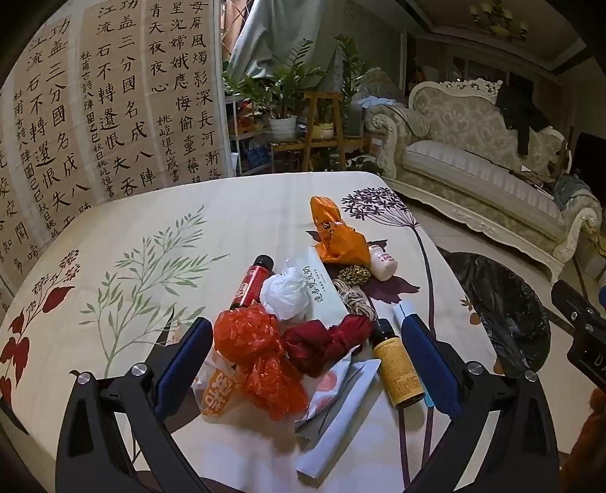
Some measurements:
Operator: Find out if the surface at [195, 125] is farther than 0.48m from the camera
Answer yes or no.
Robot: Yes.
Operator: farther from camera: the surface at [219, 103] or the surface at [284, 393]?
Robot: The surface at [219, 103].
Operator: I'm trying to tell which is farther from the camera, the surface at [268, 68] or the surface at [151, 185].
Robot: The surface at [268, 68].
